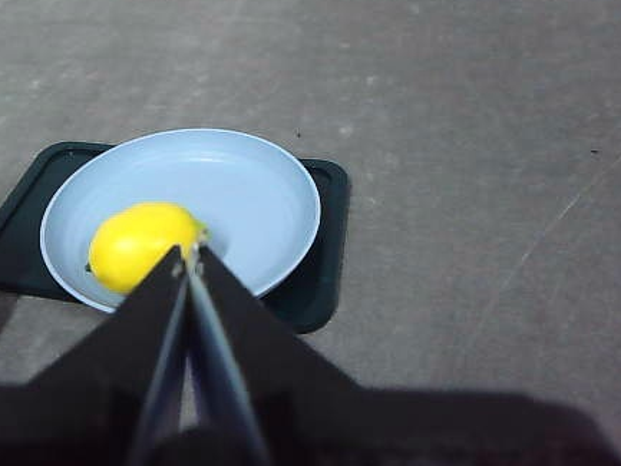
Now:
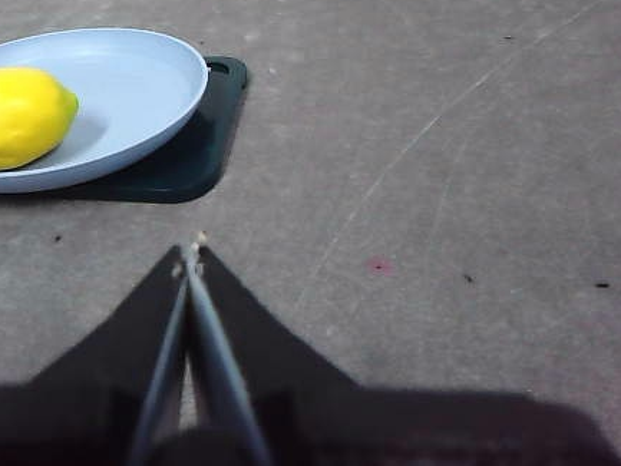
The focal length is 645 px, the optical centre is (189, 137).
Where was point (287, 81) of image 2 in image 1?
[386, 191]
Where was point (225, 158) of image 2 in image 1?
[337, 284]
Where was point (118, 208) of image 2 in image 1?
hidden
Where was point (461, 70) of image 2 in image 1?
[551, 191]
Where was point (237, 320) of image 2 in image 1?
on the gripper
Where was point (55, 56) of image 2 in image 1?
[170, 155]
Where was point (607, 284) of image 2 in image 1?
out of view
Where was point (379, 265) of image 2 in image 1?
hidden
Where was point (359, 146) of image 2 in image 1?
[460, 279]
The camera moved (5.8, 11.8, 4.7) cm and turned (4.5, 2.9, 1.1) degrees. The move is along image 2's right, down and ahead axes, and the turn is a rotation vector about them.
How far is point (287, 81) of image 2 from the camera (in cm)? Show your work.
Match in image 1: (386, 191)
Lens distortion: small
Without the rotation = (386, 191) rotated by (-4.5, -2.9, -1.1) degrees = (354, 238)
Disparity in y = 238 - 81 = 157 px
Pixels from centre = 238 - 137 = 101 px
Depth = (focal length * move down - pixels from centre * move ahead) / disparity = (645 * 11.8 - 101 * 4.7) / 157 = (7611 - 474.7) / 157 = 7136.3 / 157 = 45.5 cm
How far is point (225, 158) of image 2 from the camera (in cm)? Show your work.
Match in image 1: (337, 284)
Lens distortion: small
Without the rotation = (337, 284) rotated by (-4.5, -2.9, -1.1) degrees = (309, 334)
Disparity in y = 334 - 158 = 176 px
Pixels from centre = 334 - 137 = 197 px
Depth = (focal length * move down - pixels from centre * move ahead) / disparity = (645 * 11.8 - 197 * 4.7) / 176 = (7611 - 925.9) / 176 = 6685.1 / 176 = 38.0 cm
